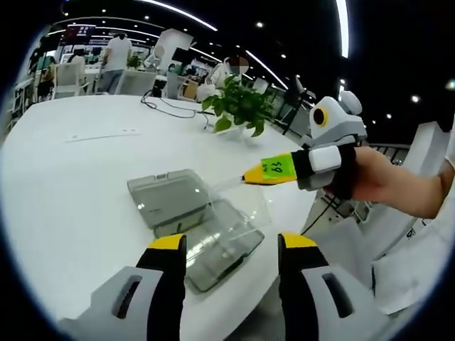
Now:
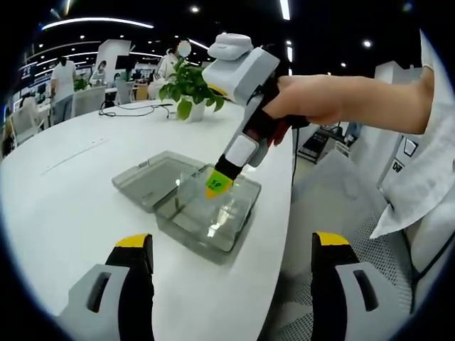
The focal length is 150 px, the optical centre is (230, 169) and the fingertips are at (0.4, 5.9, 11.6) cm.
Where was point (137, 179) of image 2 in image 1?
[151, 188]
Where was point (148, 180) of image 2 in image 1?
[161, 194]
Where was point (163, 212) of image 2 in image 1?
[162, 232]
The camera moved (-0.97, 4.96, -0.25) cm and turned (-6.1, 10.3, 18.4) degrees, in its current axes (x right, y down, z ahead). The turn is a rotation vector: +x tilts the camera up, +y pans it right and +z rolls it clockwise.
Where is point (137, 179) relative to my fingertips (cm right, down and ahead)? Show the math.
Match in image 1: (151, 188)
Lens distortion: too large to triangulate
Estimated depth ~ 23.7 cm
Right of the camera ~ -17.1 cm
Down from the camera ~ 1.8 cm
From the fingertips = (right, down, depth) - fingertips = (-17.1, 1.8, 23.7) - (0.4, 5.9, 11.6) = (-17.5, -4.1, 12.1) cm
Would the fingertips close on that exact spot? no
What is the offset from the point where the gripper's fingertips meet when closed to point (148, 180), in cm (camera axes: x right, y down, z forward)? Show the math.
Match in image 1: (161, 194)
Lens distortion: too large to triangulate
Estimated depth ~ 24.5 cm
Right of the camera ~ -15.0 cm
Down from the camera ~ 1.9 cm
From the fingertips = (right, down, depth) - fingertips = (-15.0, 1.9, 24.5) - (0.4, 5.9, 11.6) = (-15.4, -4.0, 12.9) cm
Would the fingertips close on that exact spot? no
